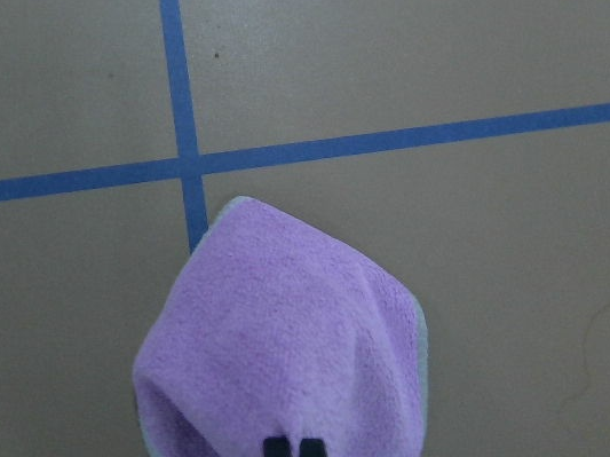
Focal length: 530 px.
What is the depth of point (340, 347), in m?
0.193
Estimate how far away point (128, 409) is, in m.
0.232
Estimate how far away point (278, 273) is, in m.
0.214
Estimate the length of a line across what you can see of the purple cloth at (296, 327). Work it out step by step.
True span: about 11.8 cm
Endpoints: (152, 327), (425, 327)
Span in pixels = 425 - 152 = 273 px
